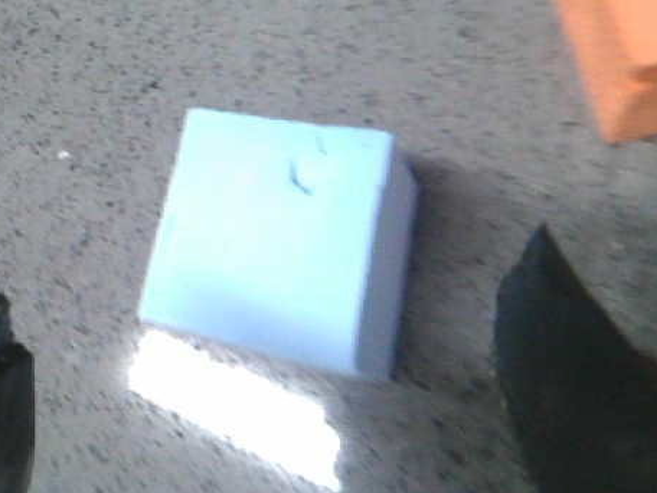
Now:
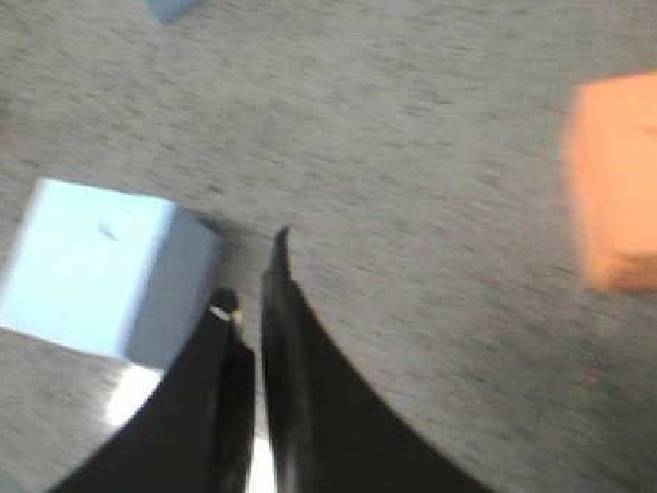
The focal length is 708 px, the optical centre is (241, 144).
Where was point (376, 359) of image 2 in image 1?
hidden
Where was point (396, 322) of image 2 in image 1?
hidden
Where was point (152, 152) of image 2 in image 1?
[75, 52]
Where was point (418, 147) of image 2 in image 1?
[376, 6]
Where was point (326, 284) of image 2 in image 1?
hidden
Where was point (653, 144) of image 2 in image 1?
out of view
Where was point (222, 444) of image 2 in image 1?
on the gripper
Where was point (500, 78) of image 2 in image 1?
out of view
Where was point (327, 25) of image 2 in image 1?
out of view
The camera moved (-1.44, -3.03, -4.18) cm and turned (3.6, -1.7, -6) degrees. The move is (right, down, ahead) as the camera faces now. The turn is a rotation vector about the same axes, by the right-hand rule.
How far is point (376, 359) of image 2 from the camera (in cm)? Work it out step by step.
Match in image 1: hidden, so can't triangulate
Depth by eye ≈ 28.2 cm
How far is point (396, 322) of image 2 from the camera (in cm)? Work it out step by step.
Match in image 1: hidden, so can't triangulate
Depth by eye ≈ 28.5 cm
